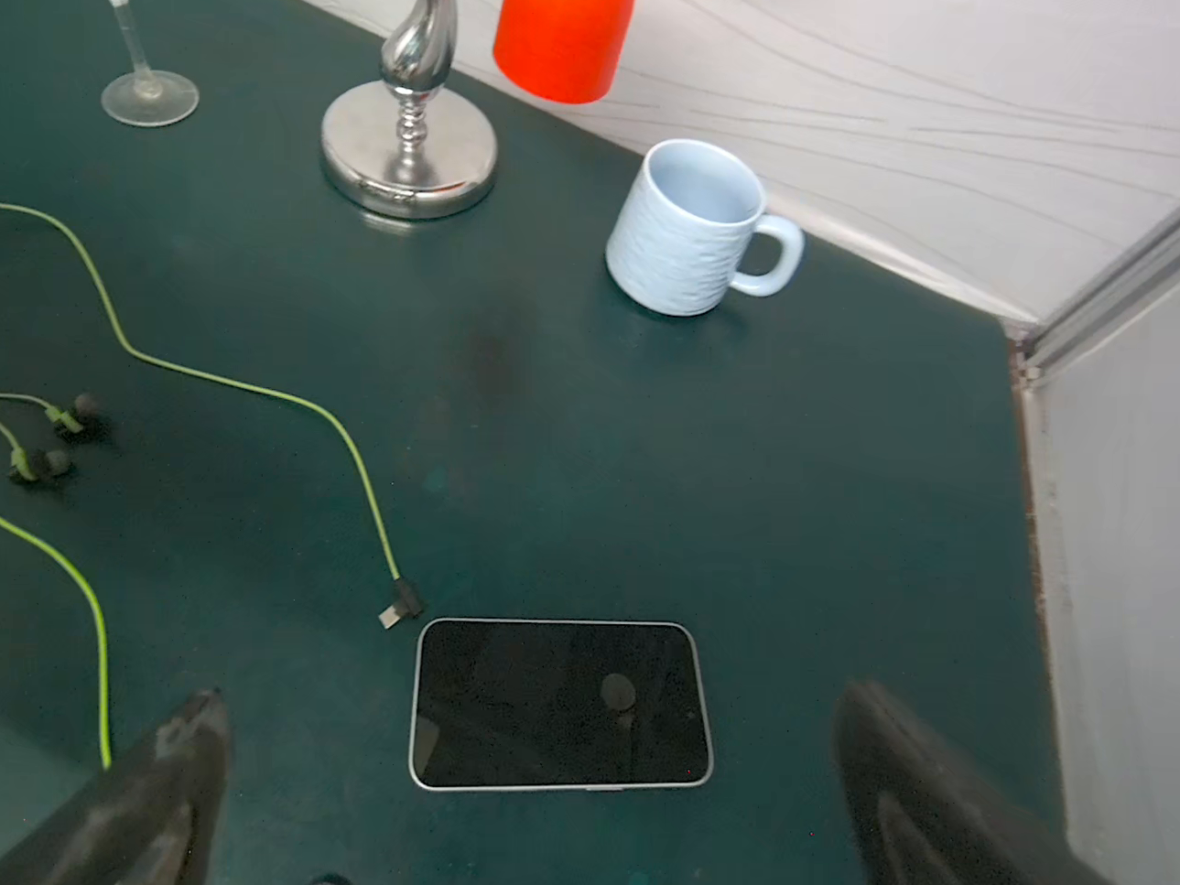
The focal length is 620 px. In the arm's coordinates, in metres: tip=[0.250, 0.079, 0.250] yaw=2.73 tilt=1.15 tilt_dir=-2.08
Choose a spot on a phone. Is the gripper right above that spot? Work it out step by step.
Phone: pixel (546, 701)
Spot straight below the gripper: (416, 847)
Gap right in the picture ≈ 0.062 m
Gap up in the picture ≈ 0.059 m
Picture right, in the arm's axes = (cos(yaw), sin(yaw)) = (cos(2.73), sin(2.73)) = (-0.916, 0.400)
Picture up, in the arm's axes = (-sin(yaw), cos(yaw)) = (-0.400, -0.916)
Move = gap right × picture right + gap up × picture up = 0.062 × (-0.916, 0.400) + 0.059 × (-0.400, -0.916) = (-0.080, -0.029) m
Goal = tip + move = (0.250, 0.079) + (-0.080, -0.029) = (0.170, 0.050) m
Distance to move = √((-0.080)² + (-0.029)²) = 0.085 m
Lined up (within 0.02 m)? 0.085 ≥ 0.02, so no
